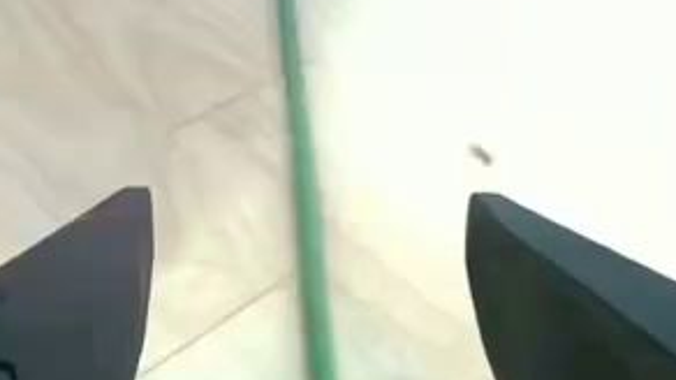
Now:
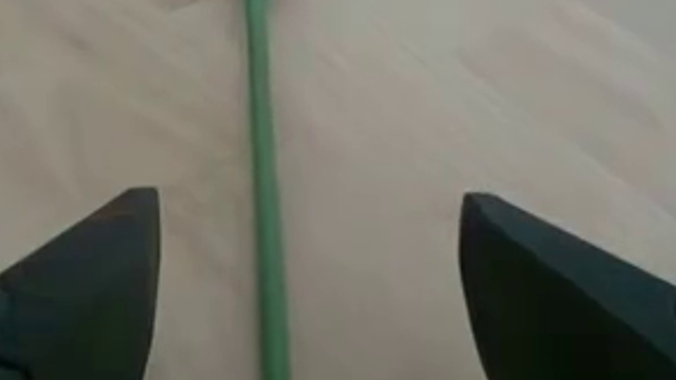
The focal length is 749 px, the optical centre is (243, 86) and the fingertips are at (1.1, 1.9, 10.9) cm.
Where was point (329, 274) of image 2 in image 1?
[365, 199]
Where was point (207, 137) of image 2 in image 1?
[250, 64]
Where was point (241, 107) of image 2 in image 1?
[275, 44]
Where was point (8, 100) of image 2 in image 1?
[88, 32]
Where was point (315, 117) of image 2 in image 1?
[335, 52]
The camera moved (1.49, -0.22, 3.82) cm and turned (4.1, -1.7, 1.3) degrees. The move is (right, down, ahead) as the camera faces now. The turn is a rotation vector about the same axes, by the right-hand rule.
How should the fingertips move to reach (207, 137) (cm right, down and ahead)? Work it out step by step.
Match in image 1: (250, 64)
Lens distortion: small
Without the rotation = (250, 64) rotated by (-4.1, 1.7, -1.3) degrees = (272, 117)
Parallax in x = 272 − 207 = 65 px
Pixels from centre = 272 − 243 = 29 px
Depth = (focal length × move right − pixels from centre × move ahead) / parallax = (749 × 1.49 − 29 × 3.82) / 65 = (1116.01 − 110.78) / 65 = 1005.23 / 65 = 15.5 cm
Right of the camera = (x − centre x) × depth / focal length = (207 − 243) × 15.5 / 749 = -0.7 cm
Down from the camera = (y − centre y) × depth / focal length = (137 − 86) × 15.5 / 749 = 1.1 cm
Offset = (right, down, depth) − fingertips = (-0.7, 1.1, 15.5) − (1.1, 1.9, 10.9) = (-1.8, -0.8, 4.6) cm
Is that point where the fingertips would close? no
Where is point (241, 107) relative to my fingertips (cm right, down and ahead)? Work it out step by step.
Match in image 1: (275, 44)
Lens distortion: small
Without the rotation = (275, 44) rotated by (-4.1, 1.7, -1.3) degrees = (297, 97)
Parallax in x = 297 − 241 = 56 px
Pixels from centre = 297 − 243 = 54 px
Depth = (focal length × move right − pixels from centre × move ahead) / parallax = (749 × 1.49 − 54 × 3.82) / 56 = (1116.01 − 206.28) / 56 = 909.73 / 56 = 16.2 cm
Right of the camera = (x − centre x) × depth / focal length = (241 − 243) × 16.2 / 749 = 0.0 cm
Down from the camera = (y − centre y) × depth / focal length = (107 − 86) × 16.2 / 749 = 0.5 cm
Offset = (right, down, depth) − fingertips = (0.0, 0.5, 16.2) − (1.1, 1.9, 10.9) = (-1.1, -1.4, 5.3) cm
Is that point where the fingertips would close? no
